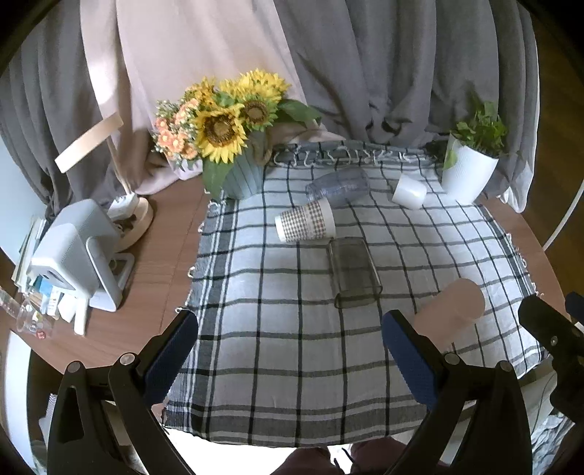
### Could you check which is nearer to the camera, the worktop located at 157,263 or the surface at 132,328?
the surface at 132,328

### What is the distance between the camera and the surface at 200,98?
29.2 centimeters

### Say the depth of the surface at 166,218.
49.9 centimeters

### How far is the surface at 369,195 from me, looking through this camera?
47.4 centimeters

### Give me the depth of the surface at 206,101.
28.2 centimeters

### Depth check: is the surface at 402,404 in front of the surface at 408,301 from the camera's point of view?
yes

### how far apart the worktop located at 157,263 and the surface at 206,101
32.5 centimeters

